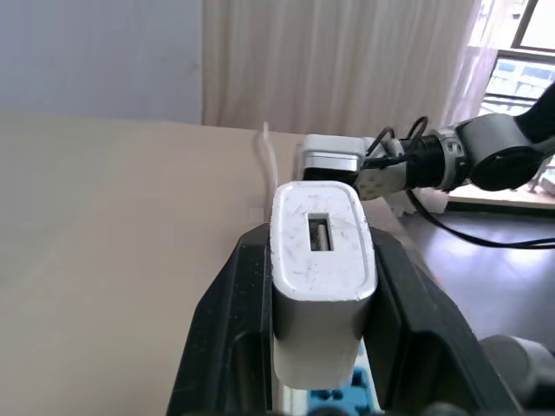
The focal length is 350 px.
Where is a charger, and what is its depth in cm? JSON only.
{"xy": [323, 286], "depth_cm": 7.0}
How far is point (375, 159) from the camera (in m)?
0.342
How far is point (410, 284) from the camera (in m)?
0.066
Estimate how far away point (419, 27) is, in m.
1.200
